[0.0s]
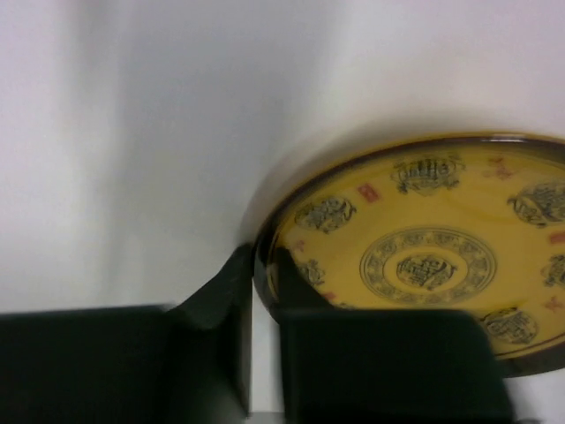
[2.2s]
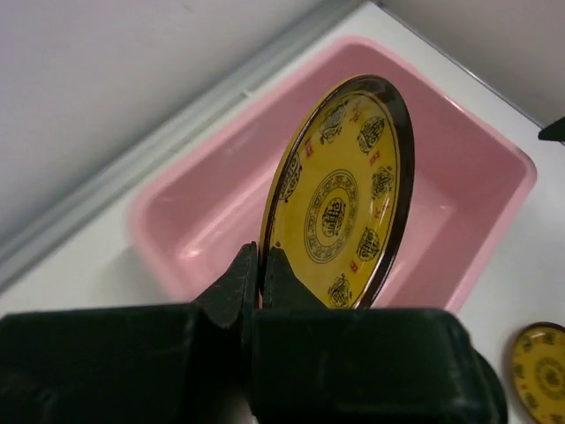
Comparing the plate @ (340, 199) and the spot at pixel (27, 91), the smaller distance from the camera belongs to the plate @ (340, 199).
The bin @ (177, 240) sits 0.45 meters from the camera.
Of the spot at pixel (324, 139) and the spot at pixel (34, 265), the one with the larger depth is the spot at pixel (34, 265).
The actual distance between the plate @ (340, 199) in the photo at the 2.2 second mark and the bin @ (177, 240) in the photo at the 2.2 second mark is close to 0.31 meters.
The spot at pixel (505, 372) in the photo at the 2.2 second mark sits 0.48 meters from the camera.
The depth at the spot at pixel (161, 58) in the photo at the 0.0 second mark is 0.09 meters.
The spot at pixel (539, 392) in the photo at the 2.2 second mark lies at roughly 0.48 meters from the camera.
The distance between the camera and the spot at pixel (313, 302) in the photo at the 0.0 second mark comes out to 0.09 meters.
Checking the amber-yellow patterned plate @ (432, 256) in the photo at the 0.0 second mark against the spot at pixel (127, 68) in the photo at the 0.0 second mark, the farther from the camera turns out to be the amber-yellow patterned plate @ (432, 256) in the photo at the 0.0 second mark.
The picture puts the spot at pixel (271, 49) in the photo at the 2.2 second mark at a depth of 0.64 meters.
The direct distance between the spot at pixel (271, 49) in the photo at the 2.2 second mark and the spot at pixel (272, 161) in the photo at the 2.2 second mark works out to 0.25 meters.
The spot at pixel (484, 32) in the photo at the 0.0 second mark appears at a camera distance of 0.09 meters.
